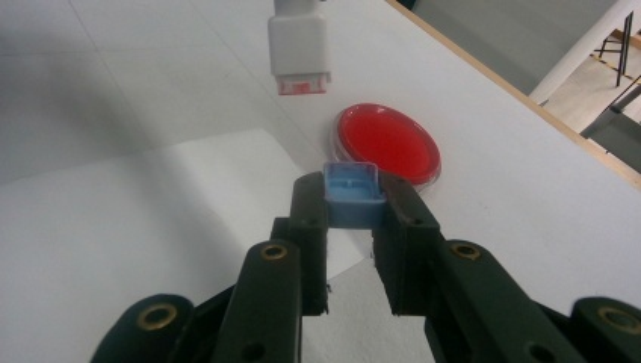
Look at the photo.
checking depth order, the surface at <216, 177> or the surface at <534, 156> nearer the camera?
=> The surface at <216, 177>
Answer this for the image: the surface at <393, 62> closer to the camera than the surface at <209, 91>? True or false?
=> False
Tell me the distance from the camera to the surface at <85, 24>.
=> ~225 mm
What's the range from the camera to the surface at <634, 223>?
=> ~281 mm
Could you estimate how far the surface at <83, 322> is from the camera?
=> ~116 mm
